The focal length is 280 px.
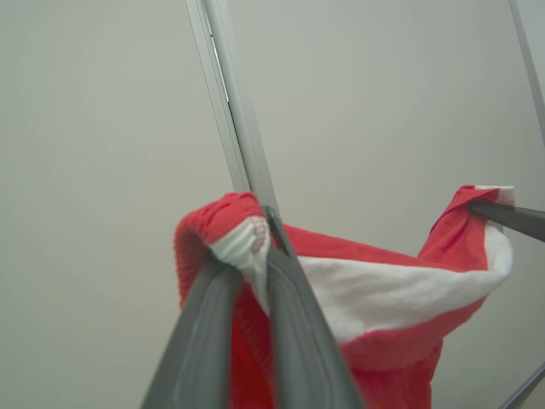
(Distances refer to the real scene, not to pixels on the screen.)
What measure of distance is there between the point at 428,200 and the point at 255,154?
41.3cm

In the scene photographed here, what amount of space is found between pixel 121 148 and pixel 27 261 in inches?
7.09

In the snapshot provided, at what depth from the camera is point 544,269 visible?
822mm

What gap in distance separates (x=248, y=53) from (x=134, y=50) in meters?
0.187

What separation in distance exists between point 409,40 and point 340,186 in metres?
0.415

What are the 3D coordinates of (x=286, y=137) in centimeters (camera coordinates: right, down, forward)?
(2.5, -11.7, 48.7)

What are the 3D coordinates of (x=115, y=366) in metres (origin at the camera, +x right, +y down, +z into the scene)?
(-0.204, 0.212, 0.351)

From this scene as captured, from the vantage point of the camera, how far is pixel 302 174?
49.4cm

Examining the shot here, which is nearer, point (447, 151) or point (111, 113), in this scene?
point (111, 113)

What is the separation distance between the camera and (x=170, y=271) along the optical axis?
0.388m

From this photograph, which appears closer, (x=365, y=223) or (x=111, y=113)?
(x=111, y=113)

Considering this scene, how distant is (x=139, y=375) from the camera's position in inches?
14.29

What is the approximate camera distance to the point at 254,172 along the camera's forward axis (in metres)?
0.461

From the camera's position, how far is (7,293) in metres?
0.305

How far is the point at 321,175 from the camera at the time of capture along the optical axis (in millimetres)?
510

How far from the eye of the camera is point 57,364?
0.323 metres

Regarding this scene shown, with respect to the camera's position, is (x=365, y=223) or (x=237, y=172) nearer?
(x=237, y=172)

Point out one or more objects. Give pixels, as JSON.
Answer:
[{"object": "garment", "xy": [393, 295]}]
